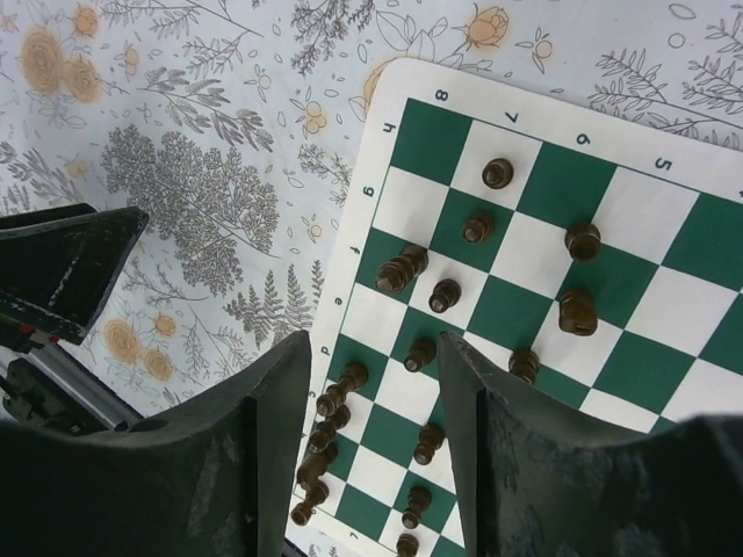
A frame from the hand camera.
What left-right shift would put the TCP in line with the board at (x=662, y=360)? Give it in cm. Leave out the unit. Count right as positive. +15.0
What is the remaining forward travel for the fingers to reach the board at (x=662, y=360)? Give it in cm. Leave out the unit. 3.8
